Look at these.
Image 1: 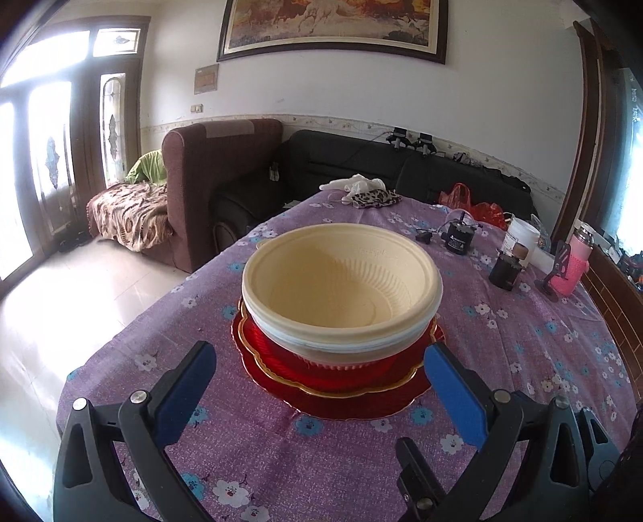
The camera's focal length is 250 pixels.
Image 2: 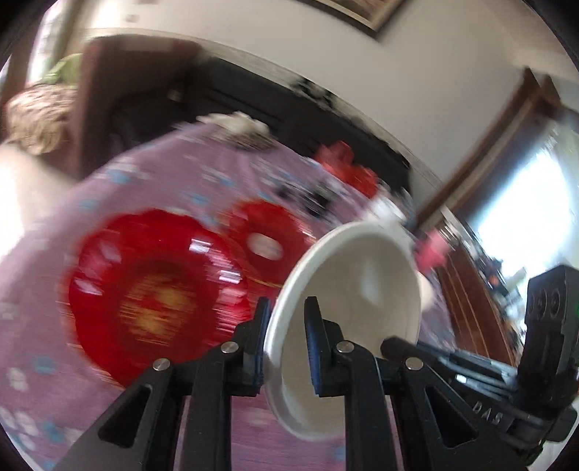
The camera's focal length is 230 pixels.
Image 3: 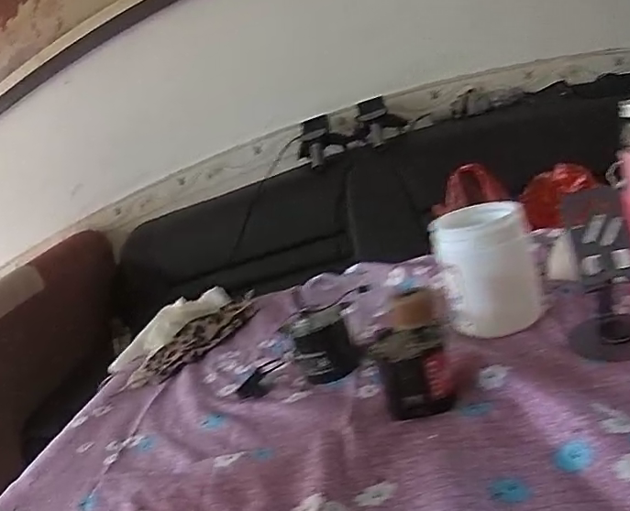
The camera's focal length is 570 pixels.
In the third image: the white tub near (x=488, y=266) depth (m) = 0.47
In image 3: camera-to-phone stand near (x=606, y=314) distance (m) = 0.44
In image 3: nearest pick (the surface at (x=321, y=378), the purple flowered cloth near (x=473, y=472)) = purple flowered cloth near (x=473, y=472)
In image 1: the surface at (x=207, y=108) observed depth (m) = 1.82
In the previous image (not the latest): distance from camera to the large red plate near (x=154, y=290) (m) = 0.21
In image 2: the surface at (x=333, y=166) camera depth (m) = 1.16
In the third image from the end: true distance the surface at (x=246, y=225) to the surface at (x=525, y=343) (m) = 1.31
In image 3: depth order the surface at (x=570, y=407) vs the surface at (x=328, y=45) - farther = surface at (x=328, y=45)
